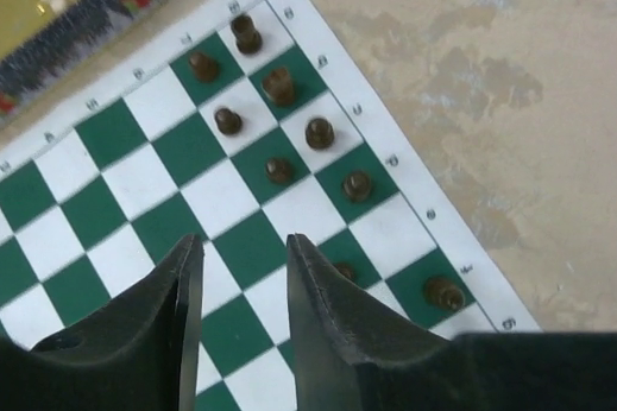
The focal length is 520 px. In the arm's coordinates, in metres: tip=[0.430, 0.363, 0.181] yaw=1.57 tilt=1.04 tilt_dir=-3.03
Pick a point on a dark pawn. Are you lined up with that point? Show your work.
Dark pawn: at (241, 25)
Going straight down, the gripper lands at: (298, 253)
Offset right in the image ~ -0.028 m
Offset up in the image ~ 0.130 m
Image right, in the arm's axes = (cos(yaw), sin(yaw)) = (cos(1.57), sin(1.57)) = (0.001, 1.000)
Image up, in the arm's axes = (-sin(yaw), cos(yaw)) = (-1.000, 0.001)
Move = offset right * image right + offset up * image up = -0.028 * (0.001, 1.000) + 0.130 * (-1.000, 0.001) = (-0.130, -0.028) m
Target = tip + move = (0.430, 0.363) + (-0.130, -0.028) = (0.300, 0.335) m
Length of the move = sqrt((-0.130)**2 + (-0.028)**2) = 0.133 m
Lined up (within 0.02 m)? 0.133 >= 0.02, so no
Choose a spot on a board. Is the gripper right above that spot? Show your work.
Board: at (123, 176)
Going straight down, the gripper lands at: (298, 253)
Offset right in the image ~ -0.111 m
Offset up in the image ~ 0.049 m
Image right, in the arm's axes = (cos(yaw), sin(yaw)) = (cos(1.57), sin(1.57)) = (0.001, 1.000)
Image up, in the arm's axes = (-sin(yaw), cos(yaw)) = (-1.000, 0.001)
Move = offset right * image right + offset up * image up = -0.111 * (0.001, 1.000) + 0.049 * (-1.000, 0.001) = (-0.049, -0.111) m
Target = tip + move = (0.430, 0.363) + (-0.049, -0.111) = (0.381, 0.252) m
Length of the move = sqrt((-0.049)**2 + (-0.111)**2) = 0.121 m
Lined up (within 0.02 m)? 0.121 >= 0.02, so no
